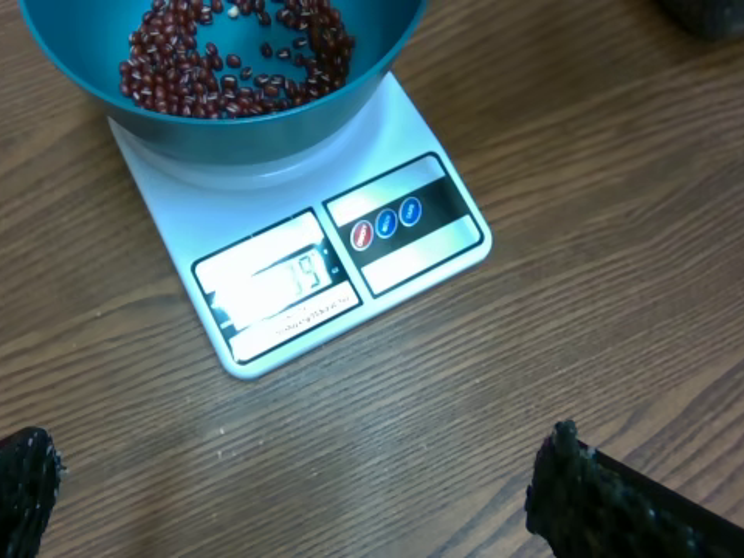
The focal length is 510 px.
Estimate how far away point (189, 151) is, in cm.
20.5
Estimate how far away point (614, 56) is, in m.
0.314
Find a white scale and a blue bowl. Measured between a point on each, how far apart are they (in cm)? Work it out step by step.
White scale: pixel (310, 237), depth ≈ 25.1 cm
Blue bowl: pixel (79, 28), depth ≈ 22.2 cm
Difference across the image ≈ 13.7 cm
Depth difference = 25.1 − 22.2 = 2.9 cm
Distance = √(difference across the image² + depth difference²) = √(13.7² + 2.9²) = 14.0 cm
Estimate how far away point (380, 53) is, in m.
0.237
